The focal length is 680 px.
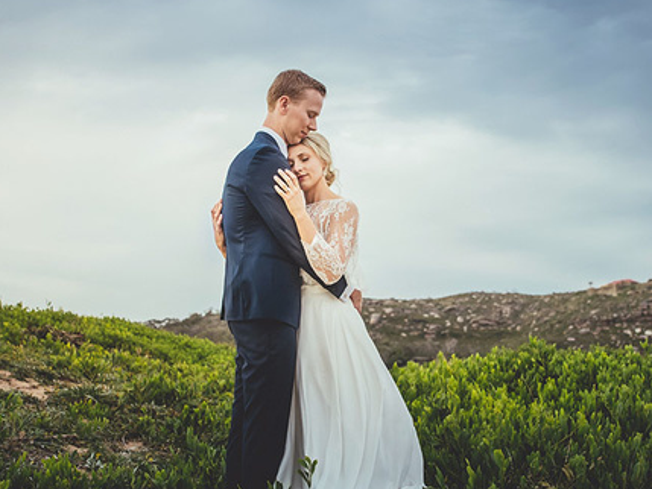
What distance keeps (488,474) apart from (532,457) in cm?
40

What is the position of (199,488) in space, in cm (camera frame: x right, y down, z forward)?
(-106, 203, 575)

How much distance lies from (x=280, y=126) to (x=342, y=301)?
1.48m

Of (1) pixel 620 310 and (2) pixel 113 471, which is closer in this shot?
(2) pixel 113 471

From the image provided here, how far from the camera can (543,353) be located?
10.6m

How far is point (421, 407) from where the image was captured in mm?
8256

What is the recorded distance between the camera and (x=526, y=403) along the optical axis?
8.69 m

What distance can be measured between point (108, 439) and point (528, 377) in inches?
219

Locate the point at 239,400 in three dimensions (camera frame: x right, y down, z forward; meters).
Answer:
(-0.68, 1.20, 5.30)

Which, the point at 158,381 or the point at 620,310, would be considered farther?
the point at 620,310

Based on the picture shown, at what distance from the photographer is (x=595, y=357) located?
10.3 meters

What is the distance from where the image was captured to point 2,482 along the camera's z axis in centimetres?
523

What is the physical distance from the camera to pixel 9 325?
12.6 m

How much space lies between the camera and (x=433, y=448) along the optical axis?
670 centimetres

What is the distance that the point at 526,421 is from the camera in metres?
7.41

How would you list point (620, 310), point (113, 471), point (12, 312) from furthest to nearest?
point (620, 310)
point (12, 312)
point (113, 471)

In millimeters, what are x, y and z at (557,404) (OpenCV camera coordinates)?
(2772, 1922, 8395)

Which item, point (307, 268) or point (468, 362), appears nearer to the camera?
point (307, 268)

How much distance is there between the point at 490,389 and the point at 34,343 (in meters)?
7.86

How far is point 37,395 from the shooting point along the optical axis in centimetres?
904

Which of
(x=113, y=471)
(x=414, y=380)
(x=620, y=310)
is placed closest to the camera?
(x=113, y=471)

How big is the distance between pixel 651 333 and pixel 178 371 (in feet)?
39.7

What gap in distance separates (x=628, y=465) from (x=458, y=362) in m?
4.83
